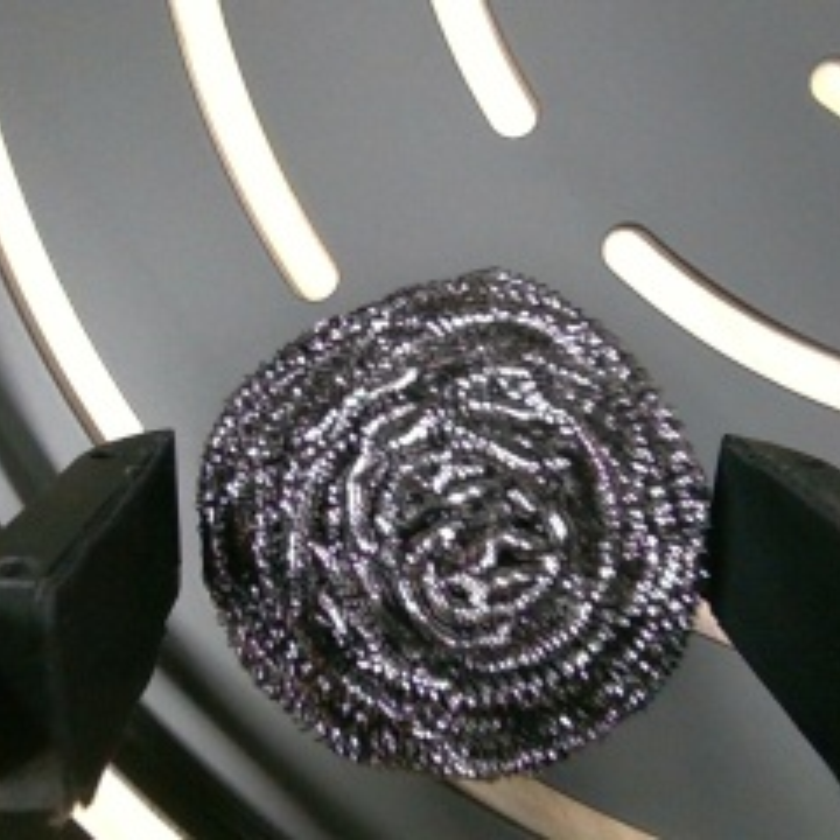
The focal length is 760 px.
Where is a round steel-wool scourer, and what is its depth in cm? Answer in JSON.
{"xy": [453, 488], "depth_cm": 7.2}
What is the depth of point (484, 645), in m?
0.085
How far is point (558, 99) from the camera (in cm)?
12.1
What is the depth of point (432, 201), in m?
0.122
